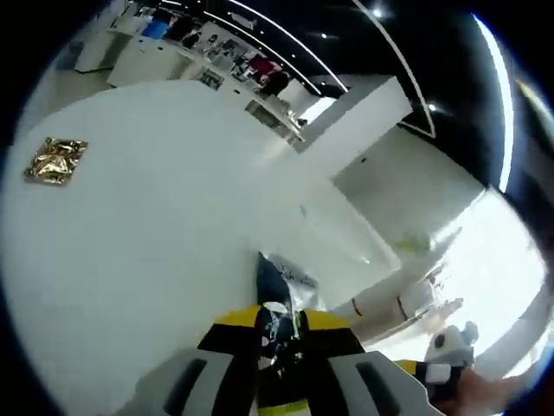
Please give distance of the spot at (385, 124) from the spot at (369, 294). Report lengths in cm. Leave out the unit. 284.0
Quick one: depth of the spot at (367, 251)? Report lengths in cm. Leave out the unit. 58.7
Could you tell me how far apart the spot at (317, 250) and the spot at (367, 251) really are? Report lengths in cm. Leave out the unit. 38.0
